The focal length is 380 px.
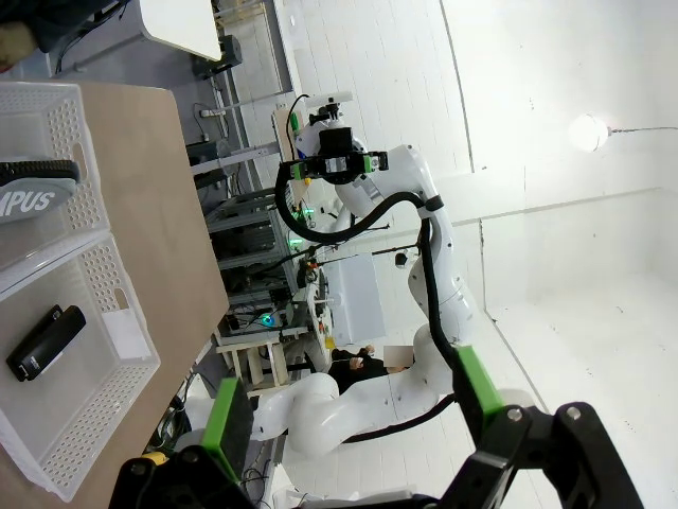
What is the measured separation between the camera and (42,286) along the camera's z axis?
1.272 ft

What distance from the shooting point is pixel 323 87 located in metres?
3.451

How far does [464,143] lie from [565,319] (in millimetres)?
2201

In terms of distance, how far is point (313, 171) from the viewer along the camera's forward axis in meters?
0.569

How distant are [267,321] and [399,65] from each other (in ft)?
8.556

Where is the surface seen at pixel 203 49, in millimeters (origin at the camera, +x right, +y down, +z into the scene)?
(-438, -674, 1056)

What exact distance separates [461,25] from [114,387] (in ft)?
12.694

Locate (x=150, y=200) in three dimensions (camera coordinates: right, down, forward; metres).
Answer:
(-0.381, -0.118, 0.705)

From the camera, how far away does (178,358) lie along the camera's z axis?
70.6 centimetres

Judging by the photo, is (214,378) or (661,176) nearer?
(214,378)

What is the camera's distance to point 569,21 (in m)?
2.903

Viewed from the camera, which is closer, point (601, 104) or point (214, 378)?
point (214, 378)

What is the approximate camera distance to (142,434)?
52.7 cm

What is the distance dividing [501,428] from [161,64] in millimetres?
3073

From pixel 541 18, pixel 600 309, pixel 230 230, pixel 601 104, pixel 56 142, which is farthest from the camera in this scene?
pixel 600 309

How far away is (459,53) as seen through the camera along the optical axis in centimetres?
321.3

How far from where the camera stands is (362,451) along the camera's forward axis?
9.620 feet

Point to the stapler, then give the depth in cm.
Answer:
[46,341], 34.0 cm
